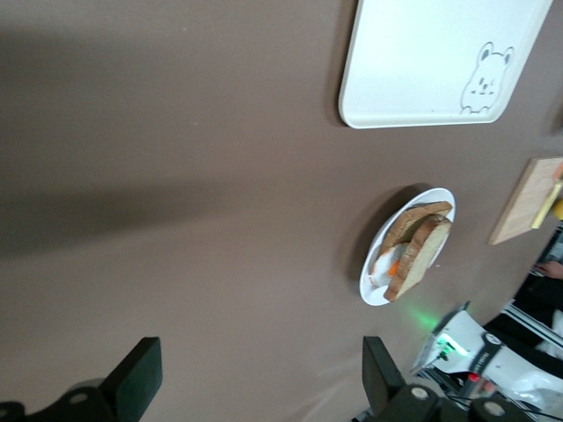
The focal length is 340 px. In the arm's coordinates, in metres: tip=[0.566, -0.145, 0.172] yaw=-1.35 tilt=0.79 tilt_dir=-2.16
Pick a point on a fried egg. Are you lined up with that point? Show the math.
Fried egg: at (385, 265)
Where the gripper would land if lowered straight down: (150, 190)
Gap right in the image ~ 0.303 m
Gap up in the image ~ -0.236 m
Image right, in the arm's axes = (cos(yaw), sin(yaw)) = (cos(-1.35), sin(-1.35)) = (0.219, -0.976)
Image up, in the arm's axes = (-sin(yaw), cos(yaw)) = (0.976, 0.219)
Move = gap right * image right + gap up * image up = 0.303 * (0.219, -0.976) + (-0.236) * (0.976, 0.219) = (-0.164, -0.347) m
Target = tip + move = (0.566, -0.145) + (-0.164, -0.347) = (0.402, -0.492) m
Distance to move = sqrt((-0.164)**2 + (-0.347)**2) = 0.384 m
Lined up (within 0.02 m)? 0.384 >= 0.02, so no
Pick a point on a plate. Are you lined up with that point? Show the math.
Plate: at (372, 294)
Where the gripper would land if lowered straight down: (150, 190)
Gap right in the image ~ 0.289 m
Gap up in the image ~ -0.297 m
Image right, in the arm's axes = (cos(yaw), sin(yaw)) = (cos(-1.35), sin(-1.35)) = (0.219, -0.976)
Image up, in the arm's axes = (-sin(yaw), cos(yaw)) = (0.976, 0.219)
Move = gap right * image right + gap up * image up = 0.289 * (0.219, -0.976) + (-0.297) * (0.976, 0.219) = (-0.227, -0.347) m
Target = tip + move = (0.566, -0.145) + (-0.227, -0.347) = (0.339, -0.492) m
Distance to move = sqrt((-0.227)**2 + (-0.347)**2) = 0.415 m
Lined up (within 0.02 m)? 0.415 >= 0.02, so no
